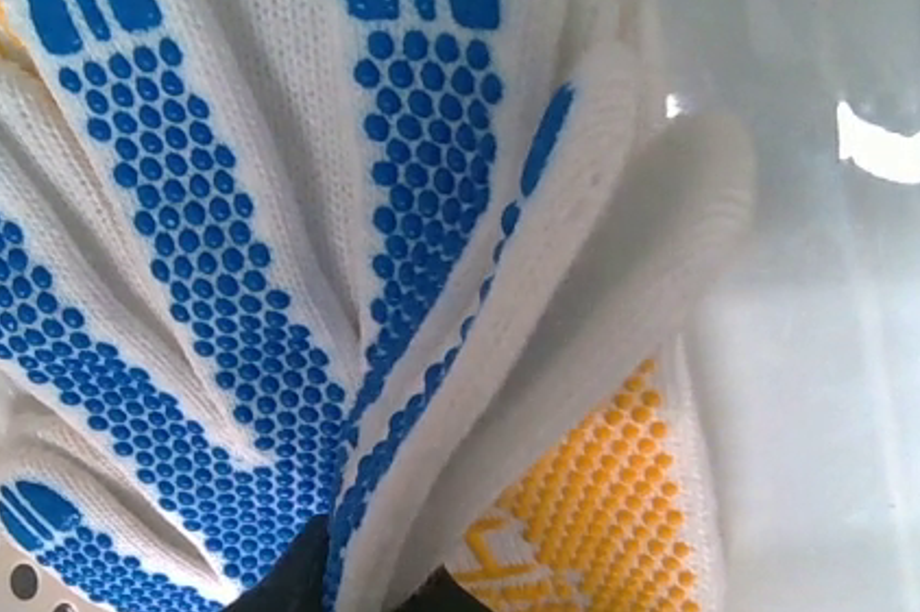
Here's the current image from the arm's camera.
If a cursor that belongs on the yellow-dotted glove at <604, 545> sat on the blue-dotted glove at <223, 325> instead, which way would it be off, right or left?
left
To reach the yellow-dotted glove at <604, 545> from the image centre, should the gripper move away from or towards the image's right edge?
towards
